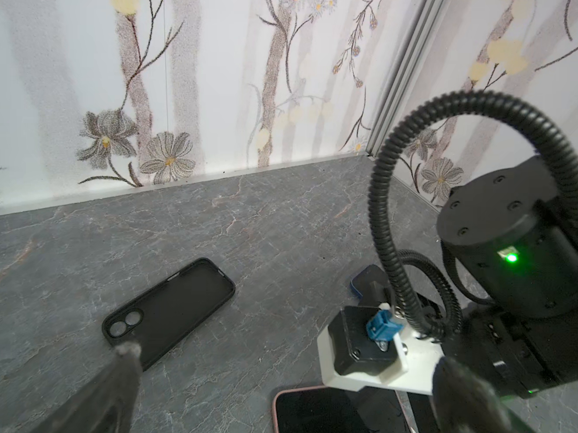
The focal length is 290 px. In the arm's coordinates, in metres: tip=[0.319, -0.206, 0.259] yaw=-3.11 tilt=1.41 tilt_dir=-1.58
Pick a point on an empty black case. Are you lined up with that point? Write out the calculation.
Empty black case: pixel (169, 306)
Spot straight below the gripper: below the picture
Offset right in the picture ~ -0.088 m
Offset up in the picture ~ 0.178 m
Picture right, in the arm's axes = (cos(yaw), sin(yaw)) = (cos(-3.11), sin(-3.11)) = (-1.000, -0.032)
Picture up, in the arm's axes = (-sin(yaw), cos(yaw)) = (0.032, -1.000)
Move = offset right * picture right + offset up * picture up = -0.088 * (-1.000, -0.032) + 0.178 * (0.032, -1.000) = (0.094, -0.175) m
Target = tip + move = (0.319, -0.206) + (0.094, -0.175) = (0.413, -0.381) m
Distance to move = sqrt(0.094**2 + (-0.175)**2) = 0.199 m
Lined up (within 0.02 m)? 0.199 >= 0.02, so no
